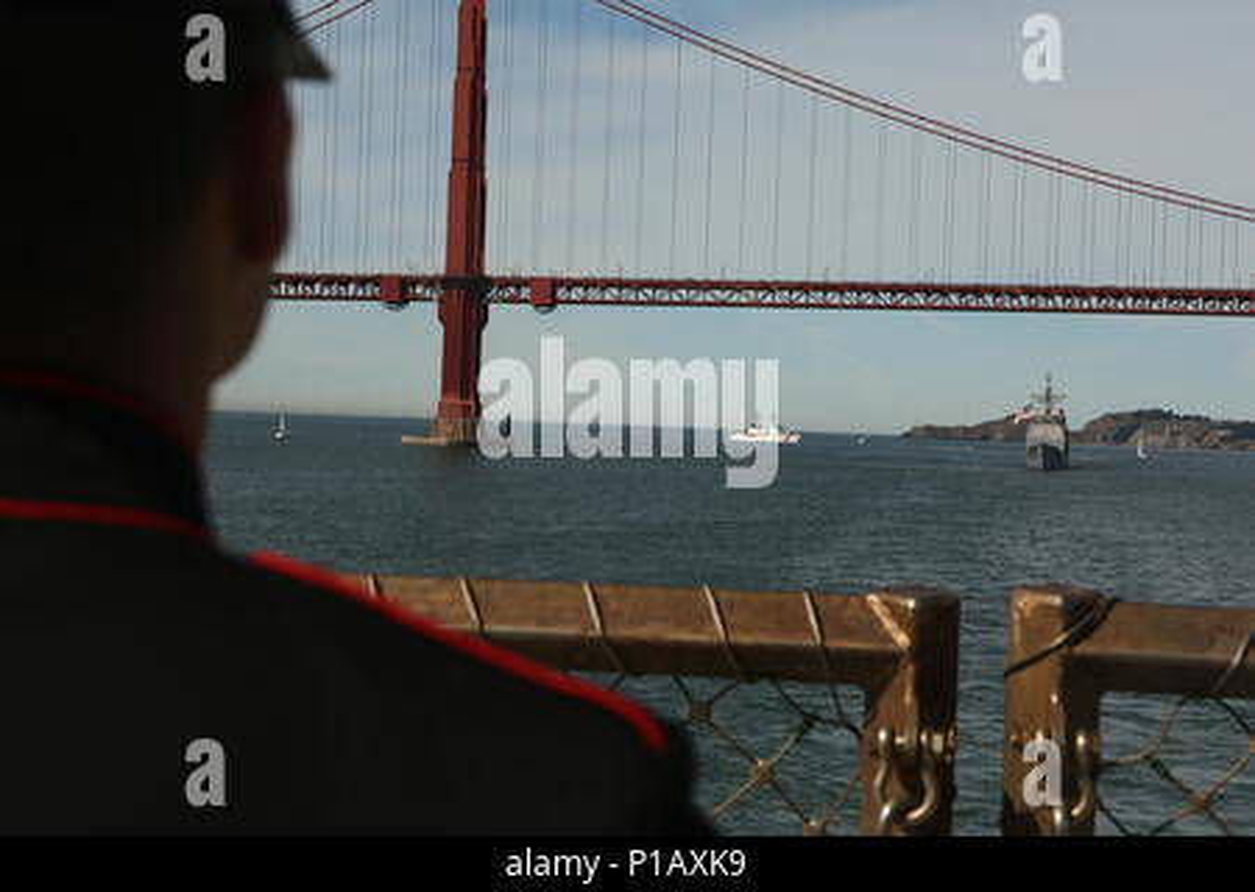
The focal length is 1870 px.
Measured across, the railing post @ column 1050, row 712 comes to 0.1 metres.
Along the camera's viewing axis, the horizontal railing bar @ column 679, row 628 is 2.1 metres out.
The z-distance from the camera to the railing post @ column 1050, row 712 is 2.1 metres.
